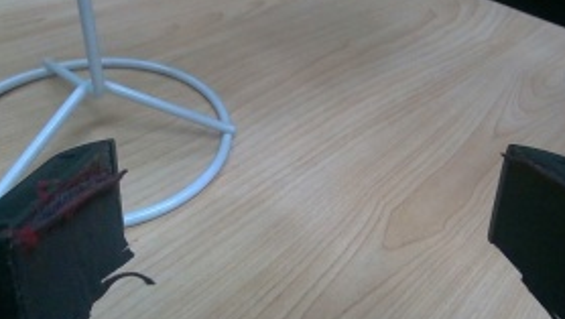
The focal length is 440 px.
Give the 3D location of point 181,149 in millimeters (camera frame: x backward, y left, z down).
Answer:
(-224, 51, -5)

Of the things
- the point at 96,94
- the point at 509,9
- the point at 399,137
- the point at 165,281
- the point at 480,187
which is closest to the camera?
the point at 165,281

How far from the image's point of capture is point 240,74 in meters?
0.287

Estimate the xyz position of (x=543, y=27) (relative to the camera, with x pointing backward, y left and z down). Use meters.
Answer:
(-0.428, -0.250, -0.127)

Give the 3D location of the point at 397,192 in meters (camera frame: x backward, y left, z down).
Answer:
(-0.223, -0.057, 0.016)

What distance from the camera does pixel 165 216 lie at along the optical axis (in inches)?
7.46

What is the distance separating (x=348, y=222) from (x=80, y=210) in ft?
0.472

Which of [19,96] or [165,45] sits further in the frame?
[165,45]

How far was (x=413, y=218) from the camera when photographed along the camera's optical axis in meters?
0.211

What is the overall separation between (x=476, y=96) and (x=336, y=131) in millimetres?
119

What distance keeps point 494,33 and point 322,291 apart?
13.00 inches

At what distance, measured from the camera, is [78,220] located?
0.244ft

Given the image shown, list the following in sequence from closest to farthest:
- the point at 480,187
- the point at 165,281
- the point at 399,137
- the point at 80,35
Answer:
the point at 165,281, the point at 480,187, the point at 399,137, the point at 80,35

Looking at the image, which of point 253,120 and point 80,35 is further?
point 80,35

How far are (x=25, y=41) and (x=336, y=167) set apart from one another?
220mm

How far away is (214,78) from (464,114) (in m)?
0.162

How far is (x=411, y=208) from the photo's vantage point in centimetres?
21.6

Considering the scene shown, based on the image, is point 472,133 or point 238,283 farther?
point 472,133

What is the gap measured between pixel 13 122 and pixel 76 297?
0.603ft

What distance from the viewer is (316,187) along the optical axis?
0.217 metres

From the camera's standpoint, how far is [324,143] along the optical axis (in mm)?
245

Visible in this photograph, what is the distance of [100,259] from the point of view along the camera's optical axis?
8.3cm

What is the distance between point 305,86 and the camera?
11.26 inches
